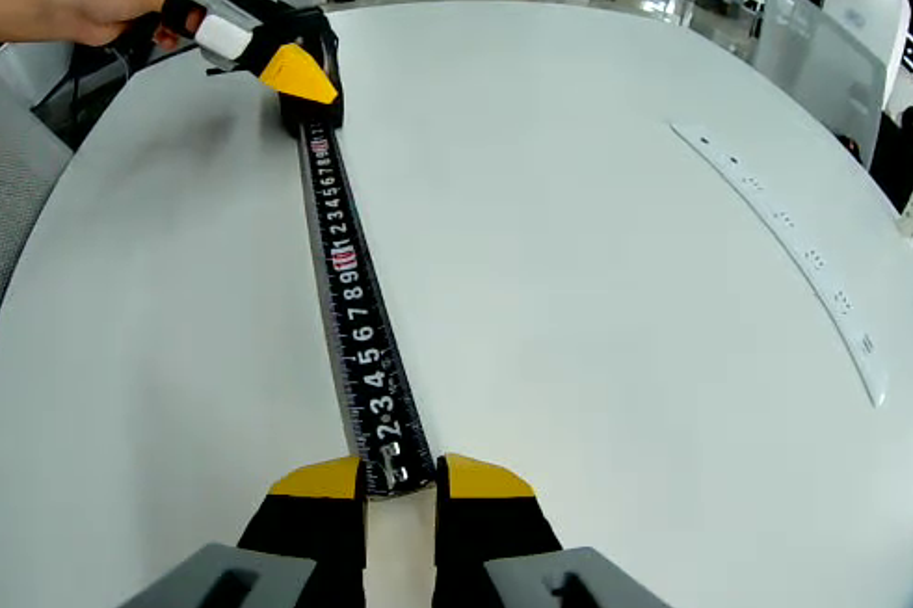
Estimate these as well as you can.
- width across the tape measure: 2.4 centimeters.
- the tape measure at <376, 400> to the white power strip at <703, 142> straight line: 36.1 centimeters.
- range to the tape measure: 12.2 centimeters.
